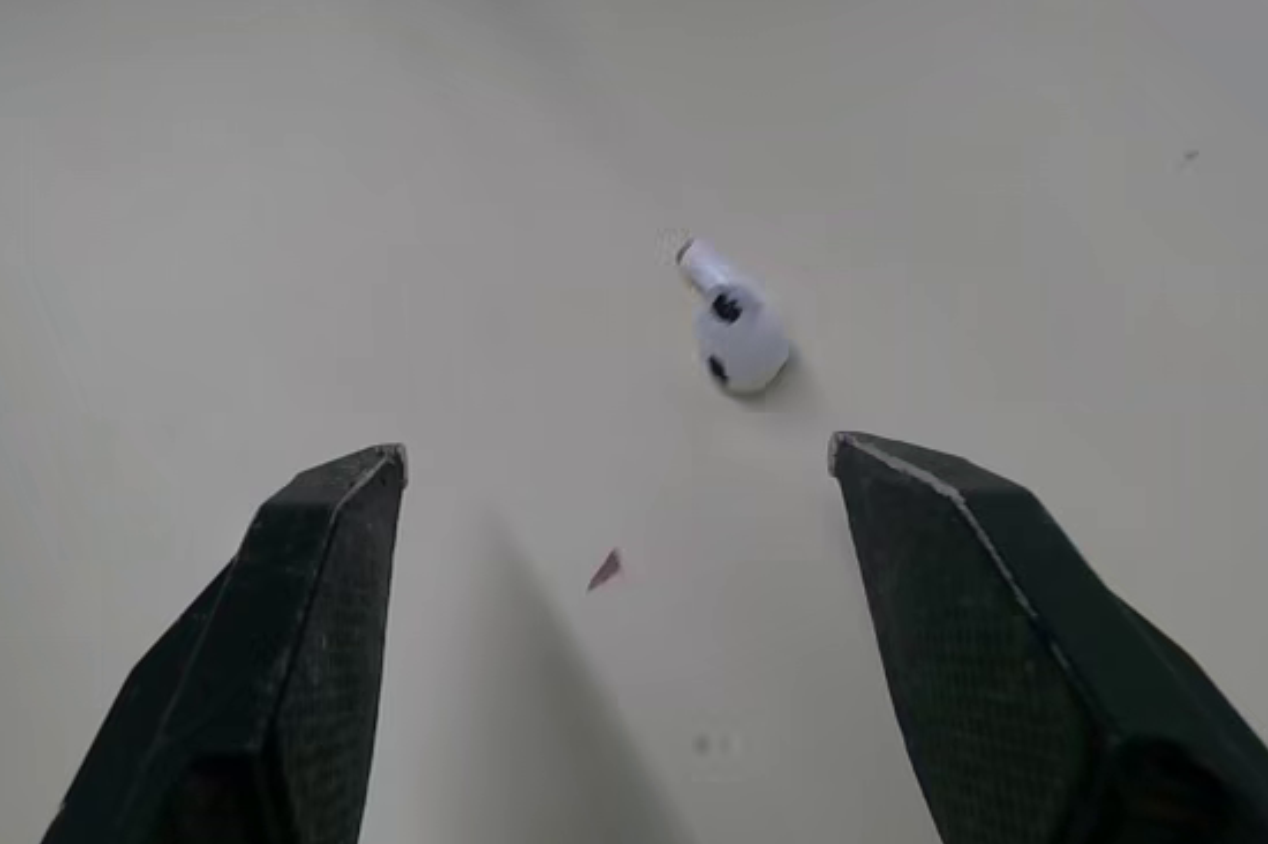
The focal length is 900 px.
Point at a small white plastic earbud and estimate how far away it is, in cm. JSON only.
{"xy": [741, 335], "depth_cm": 14.8}
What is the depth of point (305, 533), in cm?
7.3
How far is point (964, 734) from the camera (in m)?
0.072
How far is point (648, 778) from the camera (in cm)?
11.9
